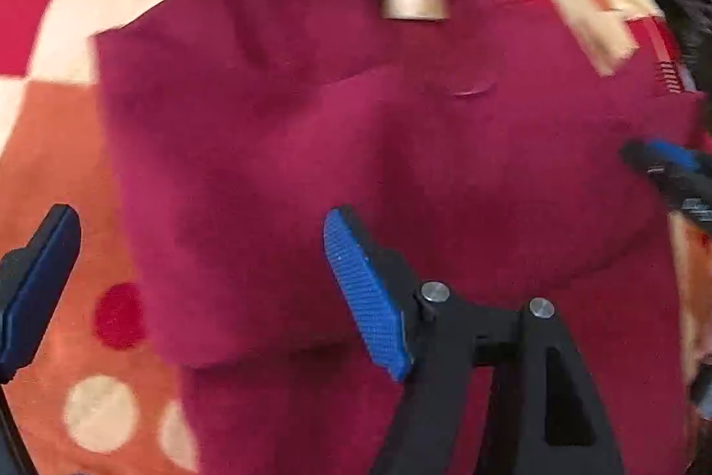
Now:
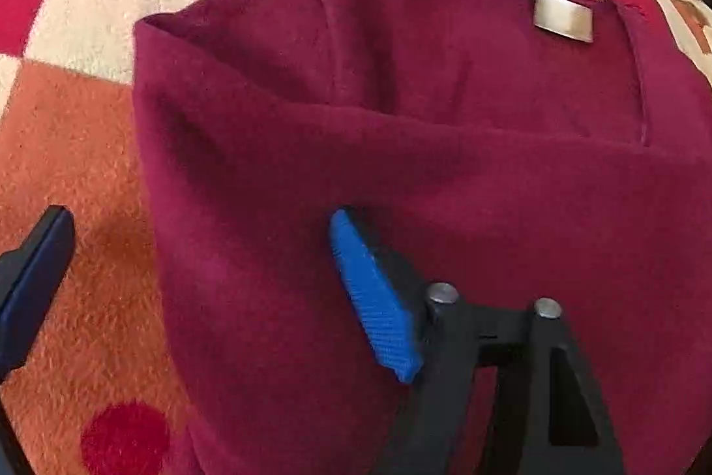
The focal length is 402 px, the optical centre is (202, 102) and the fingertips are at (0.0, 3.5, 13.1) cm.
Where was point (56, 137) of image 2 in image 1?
[60, 144]
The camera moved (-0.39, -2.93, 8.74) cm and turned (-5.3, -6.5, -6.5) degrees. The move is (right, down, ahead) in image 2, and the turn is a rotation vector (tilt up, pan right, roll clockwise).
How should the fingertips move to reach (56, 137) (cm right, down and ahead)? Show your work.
Same point in image 1: (60, 144)
Lens distortion: small
Without the rotation = (60, 144) rotated by (5.3, 6.5, 6.5) degrees = (108, 93)
Disparity in x = 108 − 56 = 52 px
Pixels from centre = 108 − 202 = -94 px
Depth = (focal length × move right − pixels from centre × move ahead) / disparity = (402 × (-0.39) − (-94) × 8.74) / 52 = (-156.78 − (-821.56)) / 52 = 664.78 / 52 = 12.8 cm
Right of the camera ≈ -4.9 cm
Down from the camera ≈ 1.2 cm
From the fingertips = (right, down, depth) − fingertips = (-4.9, 1.2, 12.8) − (0.0, 3.5, 13.1) = (-4.9, -2.3, -0.3) cm
If I closed now, would that point be between the fingertips? no
